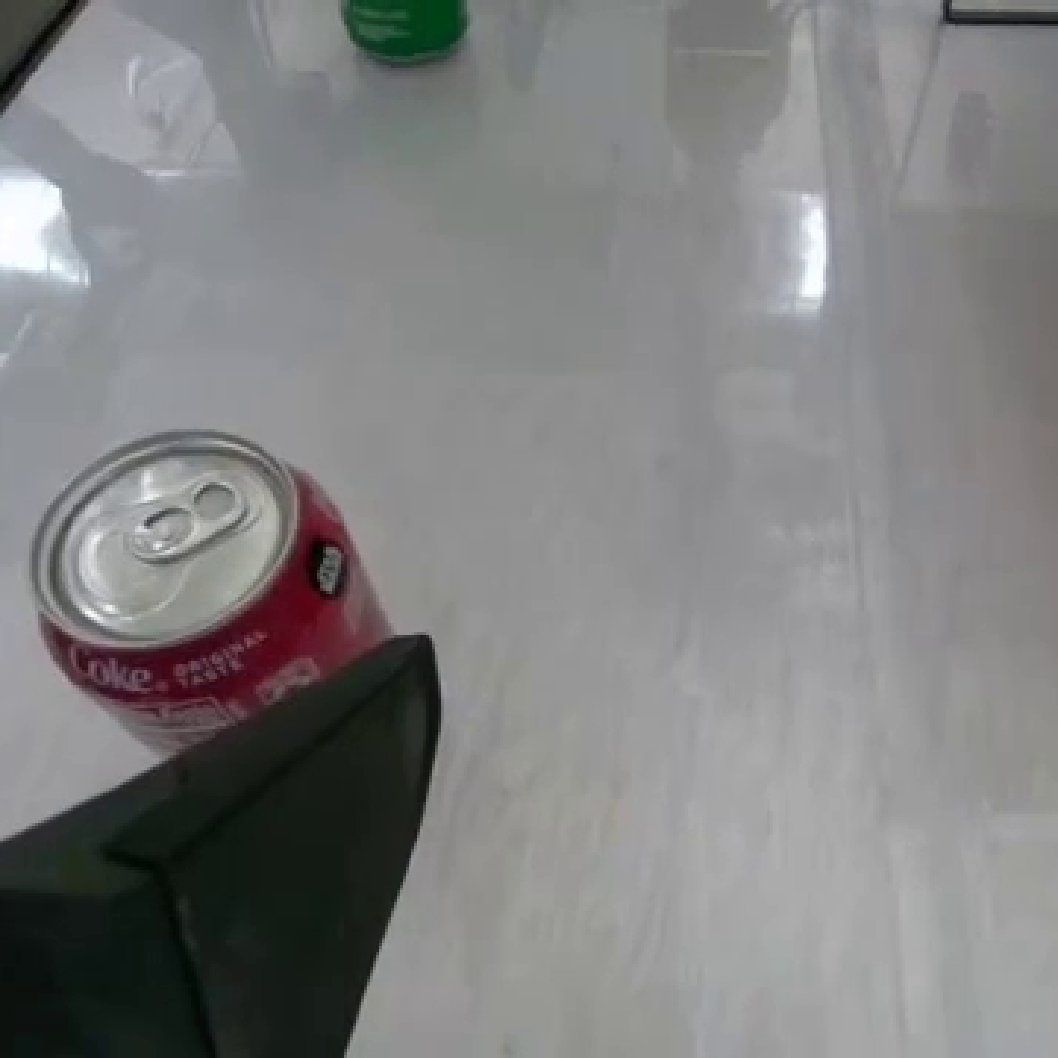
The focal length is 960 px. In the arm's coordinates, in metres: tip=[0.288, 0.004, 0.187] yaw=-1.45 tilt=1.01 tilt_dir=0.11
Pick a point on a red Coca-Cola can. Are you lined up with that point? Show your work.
Red Coca-Cola can: at (207, 601)
Spot straight below the gripper: (693, 1023)
Error right in the picture: about -0.103 m
Error up in the picture: about 0.054 m
Picture right, in the arm's axes = (cos(yaw), sin(yaw)) = (cos(-1.45), sin(-1.45)) = (0.121, -0.993)
Picture up, in the arm's axes = (-sin(yaw), cos(yaw)) = (0.993, 0.121)
Move = error right * picture right + error up * picture up = -0.103 * (0.121, -0.993) + 0.054 * (0.993, 0.121) = (0.041, 0.109) m
New position = tip + move = (0.288, 0.004) + (0.041, 0.109) = (0.329, 0.113) m
Distance to move = sqrt(0.041^2 + 0.109^2) = 0.116 m
Lined up (within 0.02 m)? 0.116 >= 0.02, so no
